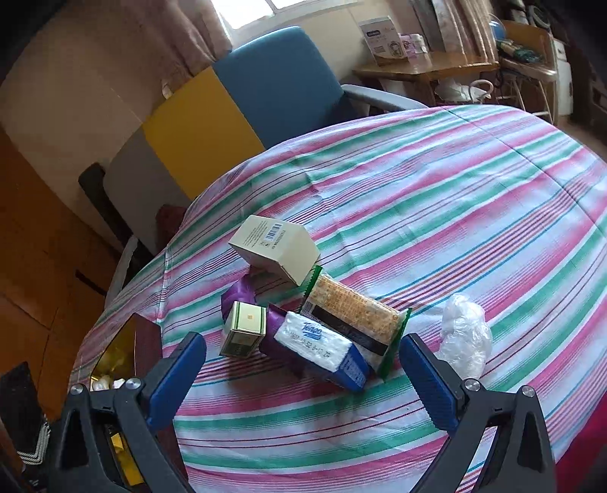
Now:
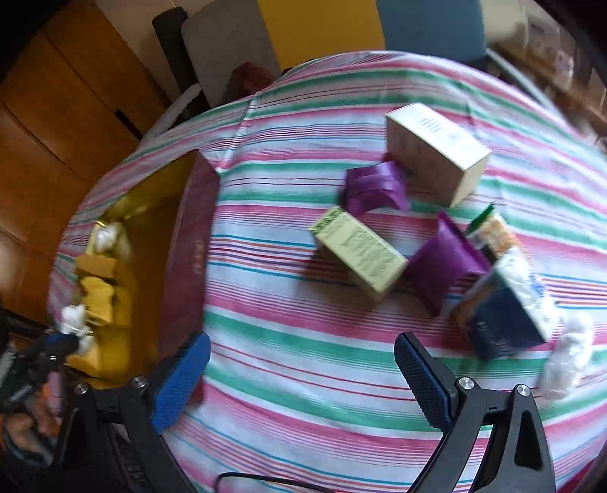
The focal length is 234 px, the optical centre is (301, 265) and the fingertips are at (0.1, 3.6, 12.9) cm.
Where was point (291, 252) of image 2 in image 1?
[208, 367]
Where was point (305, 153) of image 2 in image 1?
[202, 290]
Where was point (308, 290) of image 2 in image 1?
[222, 388]
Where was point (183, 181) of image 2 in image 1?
[133, 340]
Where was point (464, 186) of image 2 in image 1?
[293, 267]
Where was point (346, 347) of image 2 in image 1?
[253, 417]
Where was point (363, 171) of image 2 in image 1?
[227, 293]
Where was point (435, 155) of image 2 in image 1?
[262, 258]
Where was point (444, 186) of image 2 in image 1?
[284, 275]
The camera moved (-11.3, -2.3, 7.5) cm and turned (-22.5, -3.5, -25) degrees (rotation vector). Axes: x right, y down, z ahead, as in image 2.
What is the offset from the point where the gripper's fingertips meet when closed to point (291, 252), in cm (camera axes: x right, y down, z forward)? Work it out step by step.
In image 1: (208, 367)
Lens distortion: too large to triangulate
Depth ~ 20.3 cm
Right of the camera = (x - centre x) * depth / focal length = (291 - 301) * 20.3 / 234 = -0.9 cm
Down from the camera = (y - centre y) * depth / focal length = (252 - 265) * 20.3 / 234 = -1.1 cm
Offset = (right, down, depth) - fingertips = (-0.9, -1.1, 20.3) - (0.1, 3.6, 12.9) = (-1.0, -4.7, 7.4) cm
Between the fingers? no
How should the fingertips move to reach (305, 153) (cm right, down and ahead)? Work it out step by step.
In image 1: (202, 290)
Lens distortion: too large to triangulate
Depth ~ 25.2 cm
Right of the camera ~ 0.4 cm
Down from the camera ~ -13.2 cm
Offset = (right, down, depth) - fingertips = (0.4, -13.2, 25.2) - (0.1, 3.6, 12.9) = (0.3, -16.8, 12.3) cm
Between the fingers? no
